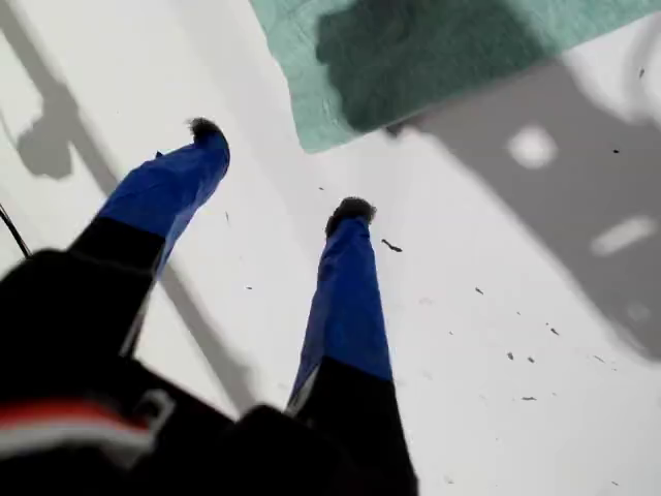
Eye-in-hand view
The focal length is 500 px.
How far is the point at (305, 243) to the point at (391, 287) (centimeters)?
5.3

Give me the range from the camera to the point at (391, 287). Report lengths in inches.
10.1

